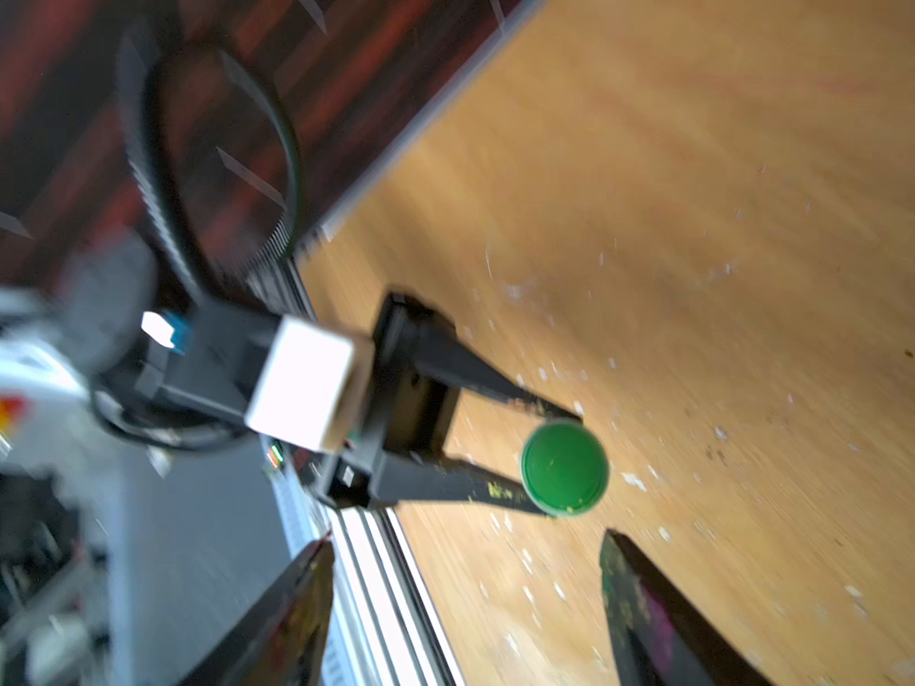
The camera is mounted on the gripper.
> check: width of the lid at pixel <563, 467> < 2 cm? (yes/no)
No
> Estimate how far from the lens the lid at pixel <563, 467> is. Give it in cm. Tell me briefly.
Maybe 14.1 cm.
